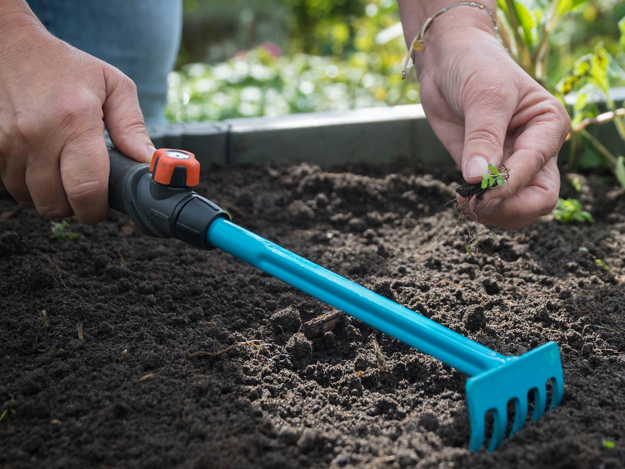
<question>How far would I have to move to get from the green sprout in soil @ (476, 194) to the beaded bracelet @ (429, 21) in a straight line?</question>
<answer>The 3D distance between the green sprout in soil @ (476, 194) and the beaded bracelet @ (429, 21) comes to 186mm.</answer>
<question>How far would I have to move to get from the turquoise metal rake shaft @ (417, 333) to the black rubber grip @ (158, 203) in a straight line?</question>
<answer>The 3D distance between the turquoise metal rake shaft @ (417, 333) and the black rubber grip @ (158, 203) comes to 196mm.</answer>
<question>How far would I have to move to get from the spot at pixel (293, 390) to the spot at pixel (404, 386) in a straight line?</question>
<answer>The 3D distance between the spot at pixel (293, 390) and the spot at pixel (404, 386) comes to 74mm.</answer>
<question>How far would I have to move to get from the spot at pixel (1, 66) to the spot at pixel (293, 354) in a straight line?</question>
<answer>The 3D distance between the spot at pixel (1, 66) and the spot at pixel (293, 354) comes to 274mm.</answer>
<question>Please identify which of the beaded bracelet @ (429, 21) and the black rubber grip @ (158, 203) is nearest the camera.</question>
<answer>Comparing the beaded bracelet @ (429, 21) with the black rubber grip @ (158, 203), the nearer to the camera is the black rubber grip.</answer>
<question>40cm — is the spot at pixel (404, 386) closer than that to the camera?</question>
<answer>No.</answer>
